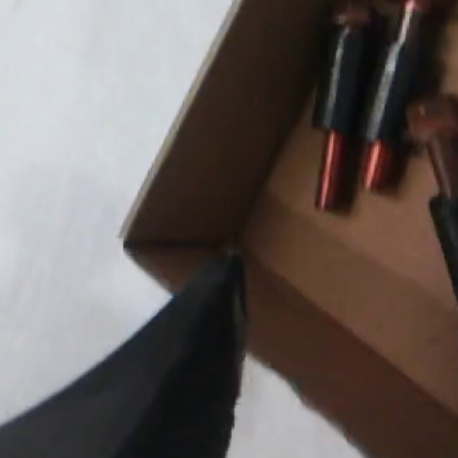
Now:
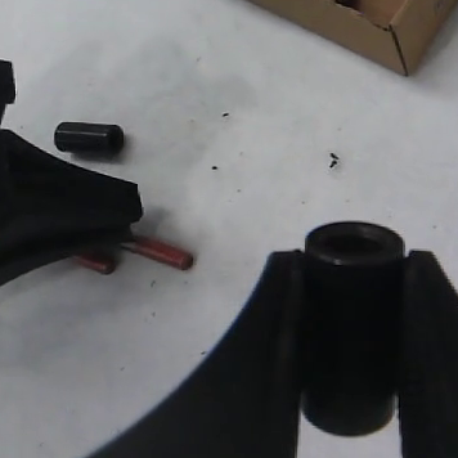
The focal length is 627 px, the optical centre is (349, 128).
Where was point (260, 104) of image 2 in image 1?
out of view
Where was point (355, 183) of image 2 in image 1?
out of view
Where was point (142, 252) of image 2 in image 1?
out of view
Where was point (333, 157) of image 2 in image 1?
out of view
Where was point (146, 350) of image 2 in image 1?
out of view
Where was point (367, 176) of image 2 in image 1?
out of view
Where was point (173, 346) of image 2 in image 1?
out of view
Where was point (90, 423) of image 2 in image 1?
out of view
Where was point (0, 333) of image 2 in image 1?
out of view
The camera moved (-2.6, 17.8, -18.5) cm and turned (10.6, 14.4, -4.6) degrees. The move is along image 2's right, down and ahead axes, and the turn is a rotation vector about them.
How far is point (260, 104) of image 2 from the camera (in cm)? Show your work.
In image 1: out of view, so can't triangulate
Depth ~ 35.9 cm
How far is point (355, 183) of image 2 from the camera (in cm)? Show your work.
In image 1: out of view, so can't triangulate
Depth ~ 33.0 cm
